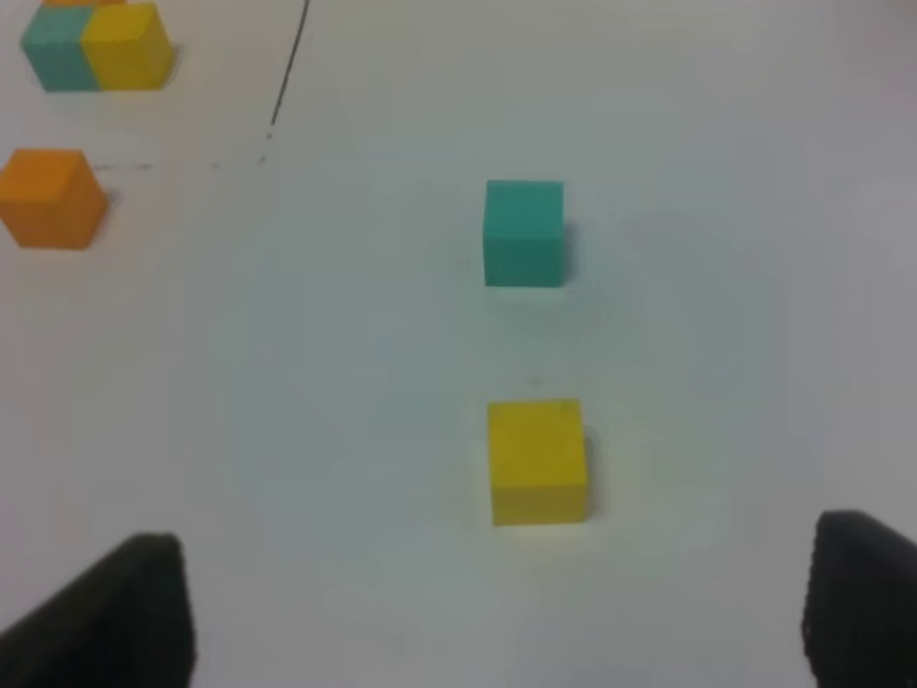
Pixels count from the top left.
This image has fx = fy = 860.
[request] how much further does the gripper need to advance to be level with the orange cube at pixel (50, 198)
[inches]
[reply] 13.9 inches
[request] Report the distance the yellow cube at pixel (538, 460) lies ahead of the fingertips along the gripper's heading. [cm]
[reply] 21.1 centimetres
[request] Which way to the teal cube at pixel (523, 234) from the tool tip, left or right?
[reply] Right
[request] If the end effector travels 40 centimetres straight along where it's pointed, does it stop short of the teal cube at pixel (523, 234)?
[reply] No
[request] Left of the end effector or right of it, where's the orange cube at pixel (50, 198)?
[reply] Left
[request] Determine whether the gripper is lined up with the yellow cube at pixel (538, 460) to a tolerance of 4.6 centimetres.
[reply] No
